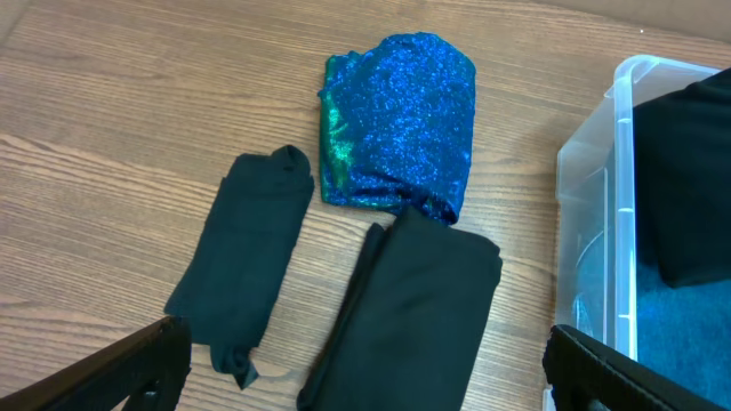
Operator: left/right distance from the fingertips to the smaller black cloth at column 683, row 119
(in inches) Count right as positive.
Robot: 10.8
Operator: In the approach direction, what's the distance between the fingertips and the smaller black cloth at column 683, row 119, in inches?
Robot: 9.8
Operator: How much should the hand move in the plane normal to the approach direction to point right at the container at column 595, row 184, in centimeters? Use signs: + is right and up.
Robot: [21.2, -5.9]
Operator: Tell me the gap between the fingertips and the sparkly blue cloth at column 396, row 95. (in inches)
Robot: 12.5
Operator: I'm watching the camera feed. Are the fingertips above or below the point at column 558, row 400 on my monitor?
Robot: above
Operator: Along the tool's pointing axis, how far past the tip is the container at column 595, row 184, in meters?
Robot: 0.245
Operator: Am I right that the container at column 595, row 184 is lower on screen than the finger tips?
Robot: no
